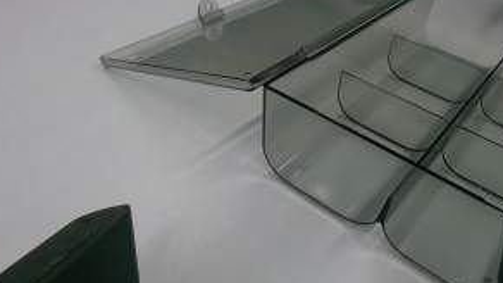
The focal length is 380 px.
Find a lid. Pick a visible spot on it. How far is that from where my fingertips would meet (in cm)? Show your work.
Where the fingertips would meet: pixel (316, 218), depth ≈ 11.4 cm
Lid: pixel (216, 42), depth ≈ 25.2 cm
Forward = object depth - fingertip depth = 25.2 - 11.4 = 13.8 cm
Right of the fingertips ≈ -5.6 cm
Down from the fingertips ≈ -11.0 cm
Total distance = √(forward² + right² + down²) = √(13.8² + (-5.6)² + (-11.0)²) = 18.5 cm
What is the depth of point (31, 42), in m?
0.236
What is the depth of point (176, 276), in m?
0.140
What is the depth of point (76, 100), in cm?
20.2
